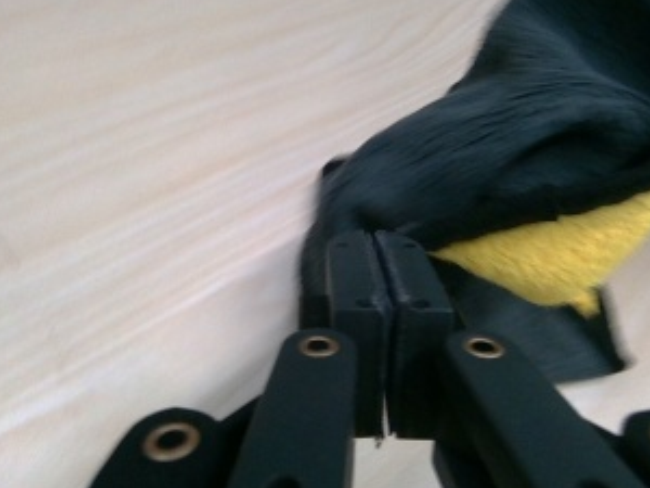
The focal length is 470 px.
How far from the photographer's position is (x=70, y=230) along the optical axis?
18.7 cm

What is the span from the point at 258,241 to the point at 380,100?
0.129m

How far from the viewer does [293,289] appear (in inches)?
7.22

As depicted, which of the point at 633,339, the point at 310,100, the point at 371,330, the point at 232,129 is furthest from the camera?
the point at 310,100

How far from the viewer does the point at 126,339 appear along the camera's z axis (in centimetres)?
16.2

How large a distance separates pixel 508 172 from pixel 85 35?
0.883ft

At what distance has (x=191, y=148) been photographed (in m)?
0.226

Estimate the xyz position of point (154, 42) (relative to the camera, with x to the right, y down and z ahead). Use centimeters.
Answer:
(-10.3, -12.2, 28.2)

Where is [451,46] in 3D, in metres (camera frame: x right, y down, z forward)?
(0.090, -0.141, 0.331)

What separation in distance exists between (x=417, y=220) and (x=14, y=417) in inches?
5.25

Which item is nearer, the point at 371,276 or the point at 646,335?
the point at 371,276

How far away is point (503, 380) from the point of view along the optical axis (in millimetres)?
64

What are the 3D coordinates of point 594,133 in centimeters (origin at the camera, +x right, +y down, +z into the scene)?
(6.4, -2.6, 11.1)

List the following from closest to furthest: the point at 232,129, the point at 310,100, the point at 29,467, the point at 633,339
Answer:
1. the point at 29,467
2. the point at 633,339
3. the point at 232,129
4. the point at 310,100

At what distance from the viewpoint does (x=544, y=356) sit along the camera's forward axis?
0.569 feet

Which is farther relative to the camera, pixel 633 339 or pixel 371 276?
pixel 633 339

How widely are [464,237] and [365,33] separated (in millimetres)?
255

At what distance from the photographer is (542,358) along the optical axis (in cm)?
17.3

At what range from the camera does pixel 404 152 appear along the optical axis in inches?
4.86

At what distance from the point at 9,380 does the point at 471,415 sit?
148 mm

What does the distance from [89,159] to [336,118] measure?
12.6cm

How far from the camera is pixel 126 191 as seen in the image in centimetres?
20.4

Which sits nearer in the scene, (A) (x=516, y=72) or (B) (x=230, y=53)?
(A) (x=516, y=72)
